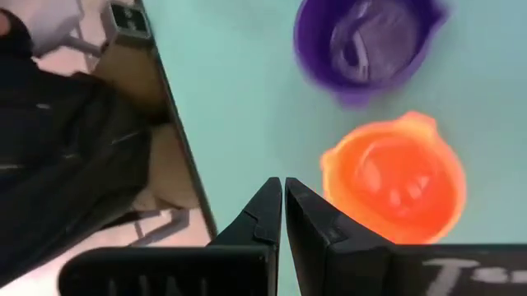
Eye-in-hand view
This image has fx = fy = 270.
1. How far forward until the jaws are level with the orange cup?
3 inches.
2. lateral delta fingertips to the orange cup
Right by 4 inches.
